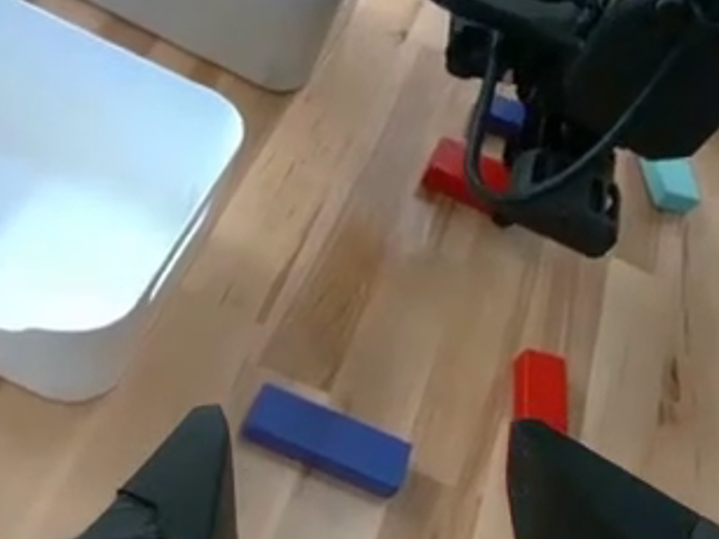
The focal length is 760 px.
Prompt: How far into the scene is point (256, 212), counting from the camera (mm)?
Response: ~421 mm

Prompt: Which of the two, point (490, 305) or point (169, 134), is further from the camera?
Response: point (490, 305)

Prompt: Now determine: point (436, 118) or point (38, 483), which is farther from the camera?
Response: point (436, 118)

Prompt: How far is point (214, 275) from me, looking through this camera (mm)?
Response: ~391 mm

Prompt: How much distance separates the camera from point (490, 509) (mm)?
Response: ~361 mm

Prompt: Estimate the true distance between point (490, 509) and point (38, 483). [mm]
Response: ~205 mm

